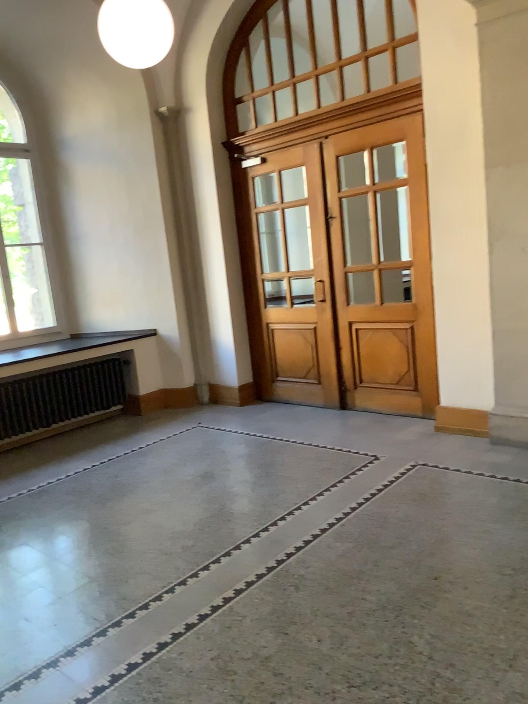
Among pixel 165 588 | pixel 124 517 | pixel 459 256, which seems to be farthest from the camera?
pixel 459 256

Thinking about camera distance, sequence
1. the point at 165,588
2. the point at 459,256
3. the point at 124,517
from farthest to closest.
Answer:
the point at 459,256 > the point at 124,517 > the point at 165,588

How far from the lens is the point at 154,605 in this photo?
281cm

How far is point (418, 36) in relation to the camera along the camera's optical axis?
4.59 m

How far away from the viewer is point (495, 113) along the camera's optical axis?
4.14m

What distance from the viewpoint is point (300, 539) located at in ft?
10.9

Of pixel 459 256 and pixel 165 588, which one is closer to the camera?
pixel 165 588

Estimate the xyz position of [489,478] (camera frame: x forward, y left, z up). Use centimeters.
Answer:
(382, -148, -88)

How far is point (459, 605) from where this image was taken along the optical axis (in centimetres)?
257

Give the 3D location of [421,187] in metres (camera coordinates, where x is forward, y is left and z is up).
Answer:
(4.90, -1.32, 1.32)

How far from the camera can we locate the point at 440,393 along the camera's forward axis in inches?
193

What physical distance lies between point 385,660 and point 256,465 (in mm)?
2367

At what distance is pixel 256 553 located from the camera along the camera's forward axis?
10.5 feet

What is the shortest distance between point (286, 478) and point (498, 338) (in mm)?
1919

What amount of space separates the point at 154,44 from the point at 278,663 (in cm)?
369

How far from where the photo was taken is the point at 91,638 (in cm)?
261

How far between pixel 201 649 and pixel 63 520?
178cm

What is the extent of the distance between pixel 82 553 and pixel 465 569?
6.91ft

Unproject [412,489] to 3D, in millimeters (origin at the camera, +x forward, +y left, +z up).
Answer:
(3812, -975, -946)

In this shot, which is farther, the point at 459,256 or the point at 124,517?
the point at 459,256

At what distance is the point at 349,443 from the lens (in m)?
4.84

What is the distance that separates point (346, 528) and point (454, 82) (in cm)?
332
